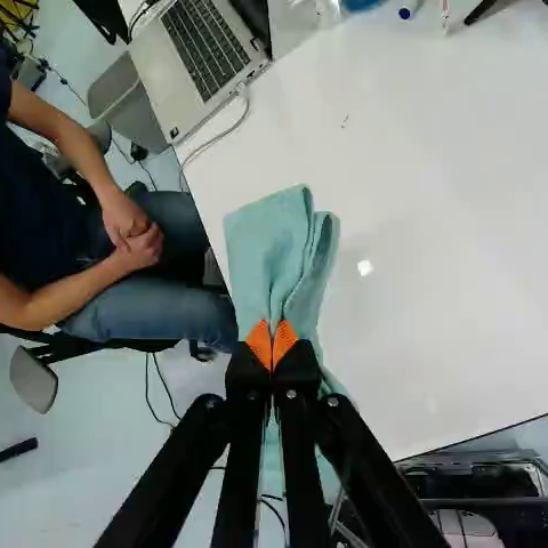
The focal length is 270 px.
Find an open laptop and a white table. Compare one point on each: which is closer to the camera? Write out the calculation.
Open laptop: pixel (194, 57), depth ≈ 50.0 cm
White table: pixel (466, 218), depth ≈ 30.8 cm
Comparison: 30.8 < 50.0
Closer to the camera: white table
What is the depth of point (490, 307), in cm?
28.8
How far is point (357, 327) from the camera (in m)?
0.338
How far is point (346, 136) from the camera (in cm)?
37.9
